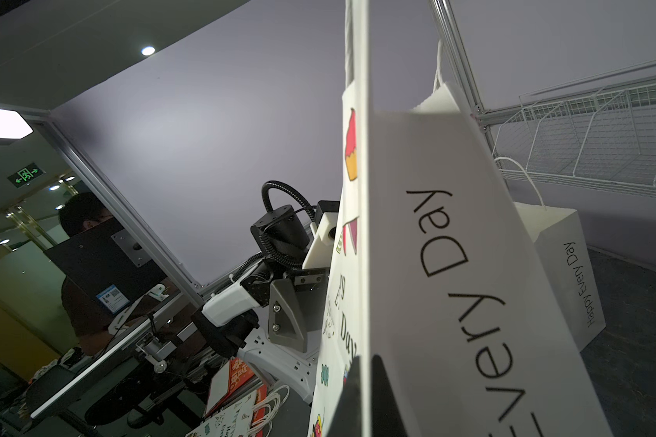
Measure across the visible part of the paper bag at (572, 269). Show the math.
Real size ≈ 27.0 cm
Endpoints: (545, 207), (599, 332)
Size in pixels = sqrt((599 - 545)^2 + (332 - 207)^2) = 136 px
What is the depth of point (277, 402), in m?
0.80
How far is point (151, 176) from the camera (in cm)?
69.4
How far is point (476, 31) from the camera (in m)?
0.70
